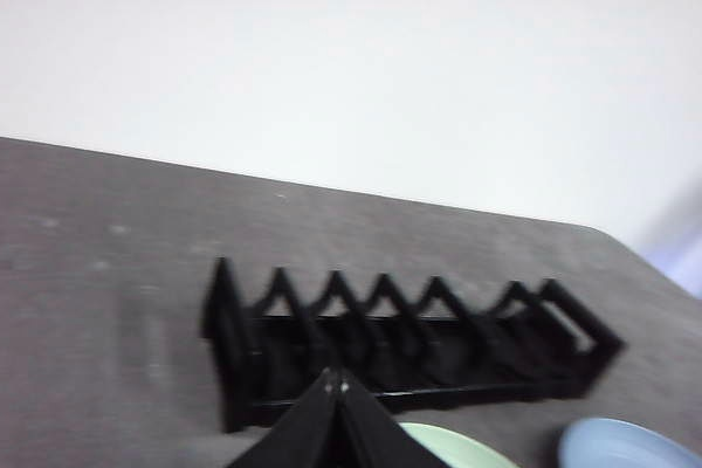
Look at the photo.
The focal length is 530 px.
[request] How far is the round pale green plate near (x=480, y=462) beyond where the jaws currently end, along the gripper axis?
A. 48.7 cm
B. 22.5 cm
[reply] B
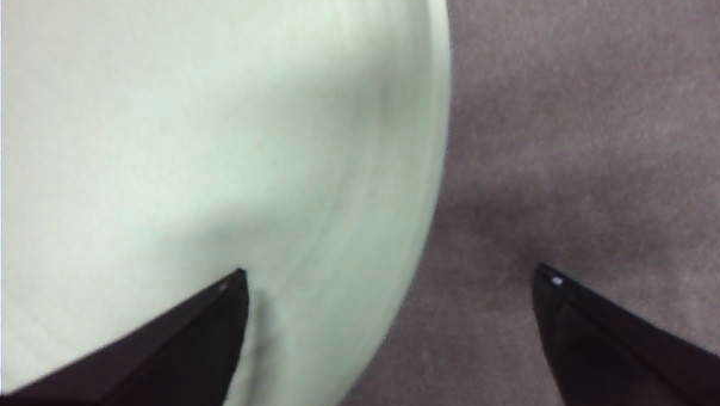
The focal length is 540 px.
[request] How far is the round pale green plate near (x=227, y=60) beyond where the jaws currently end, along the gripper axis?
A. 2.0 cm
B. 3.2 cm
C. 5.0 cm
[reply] B
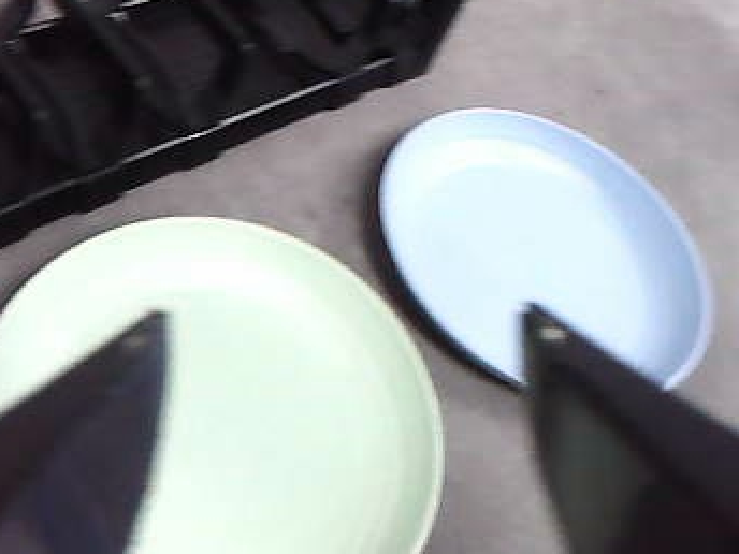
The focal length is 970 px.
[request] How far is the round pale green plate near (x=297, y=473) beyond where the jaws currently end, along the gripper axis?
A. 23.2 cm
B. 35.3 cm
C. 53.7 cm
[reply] A
